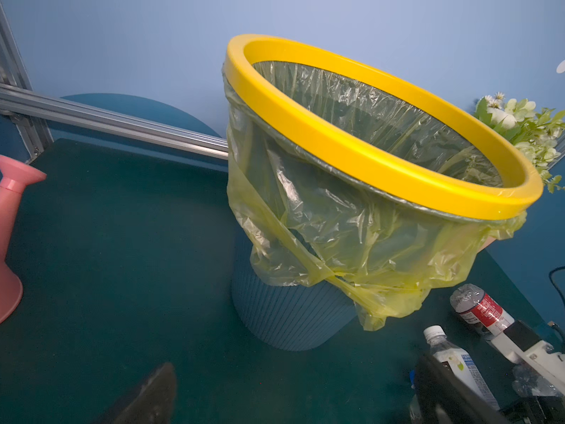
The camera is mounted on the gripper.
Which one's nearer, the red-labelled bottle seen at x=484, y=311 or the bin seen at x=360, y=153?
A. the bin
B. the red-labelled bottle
A
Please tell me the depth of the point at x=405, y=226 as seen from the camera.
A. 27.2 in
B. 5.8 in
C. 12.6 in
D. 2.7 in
B
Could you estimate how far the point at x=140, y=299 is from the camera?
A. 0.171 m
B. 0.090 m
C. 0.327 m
C
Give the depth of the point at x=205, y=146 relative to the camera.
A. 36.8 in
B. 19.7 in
B
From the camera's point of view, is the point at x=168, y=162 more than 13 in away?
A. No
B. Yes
B
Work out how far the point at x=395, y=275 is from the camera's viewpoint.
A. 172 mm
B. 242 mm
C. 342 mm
A
